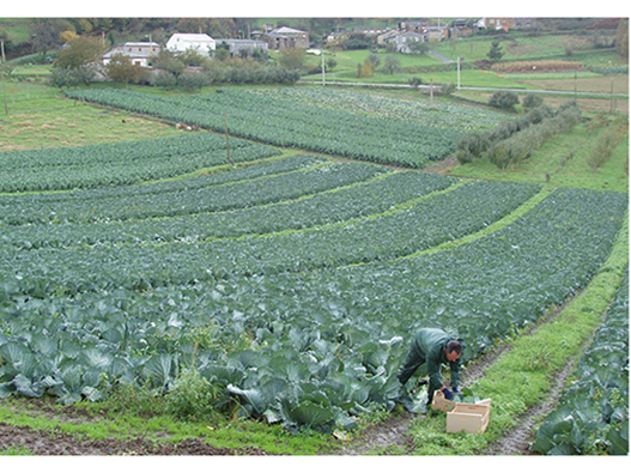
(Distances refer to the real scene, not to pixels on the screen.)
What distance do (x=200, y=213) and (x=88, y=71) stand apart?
47271 mm

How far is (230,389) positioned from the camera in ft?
28.0

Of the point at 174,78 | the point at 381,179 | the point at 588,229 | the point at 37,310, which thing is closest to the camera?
the point at 37,310

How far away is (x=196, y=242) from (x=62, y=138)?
119 feet

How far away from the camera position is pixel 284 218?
32221mm

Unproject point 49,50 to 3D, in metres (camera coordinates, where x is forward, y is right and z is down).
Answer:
(70.09, -29.43, -20.55)

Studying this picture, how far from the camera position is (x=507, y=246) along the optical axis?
27796 mm

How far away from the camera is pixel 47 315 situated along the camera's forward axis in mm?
12286

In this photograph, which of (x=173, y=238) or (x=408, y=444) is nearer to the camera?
(x=408, y=444)

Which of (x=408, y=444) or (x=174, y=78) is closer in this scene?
(x=408, y=444)

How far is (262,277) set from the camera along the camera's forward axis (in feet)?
62.6

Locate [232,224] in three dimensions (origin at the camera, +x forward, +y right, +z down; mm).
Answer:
(30176, -3912, -566)

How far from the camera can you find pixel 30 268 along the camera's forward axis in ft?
57.2

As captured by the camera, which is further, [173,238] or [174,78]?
[174,78]

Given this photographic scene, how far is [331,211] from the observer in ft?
114

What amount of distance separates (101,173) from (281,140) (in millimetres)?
18204

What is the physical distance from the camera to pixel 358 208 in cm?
3598

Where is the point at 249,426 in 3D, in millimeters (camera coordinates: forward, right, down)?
(8332, -861, 2487)

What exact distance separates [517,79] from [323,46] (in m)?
22.5

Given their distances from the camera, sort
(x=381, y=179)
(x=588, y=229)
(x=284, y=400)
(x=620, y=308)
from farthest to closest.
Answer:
(x=381, y=179), (x=588, y=229), (x=620, y=308), (x=284, y=400)

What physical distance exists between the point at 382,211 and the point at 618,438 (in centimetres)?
2881

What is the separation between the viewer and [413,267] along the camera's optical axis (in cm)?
2248

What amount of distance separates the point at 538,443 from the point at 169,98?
7066 cm
